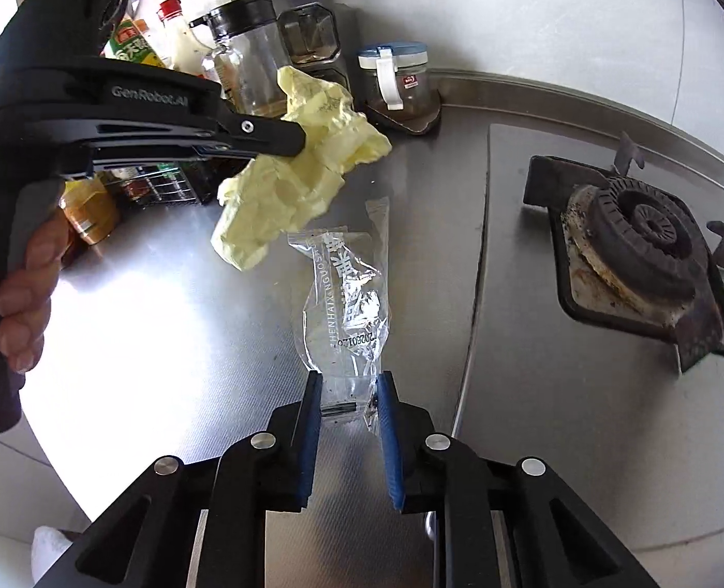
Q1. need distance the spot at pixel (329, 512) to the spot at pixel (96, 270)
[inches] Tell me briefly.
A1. They're about 14.6 inches apart.

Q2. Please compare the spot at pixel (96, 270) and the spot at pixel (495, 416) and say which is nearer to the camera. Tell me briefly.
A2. The spot at pixel (495, 416) is in front.

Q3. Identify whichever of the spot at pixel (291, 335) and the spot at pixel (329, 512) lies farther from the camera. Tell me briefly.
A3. I think the spot at pixel (291, 335).

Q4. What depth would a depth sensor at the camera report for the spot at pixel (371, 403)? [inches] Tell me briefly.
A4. Roughly 5.0 inches from the viewpoint.

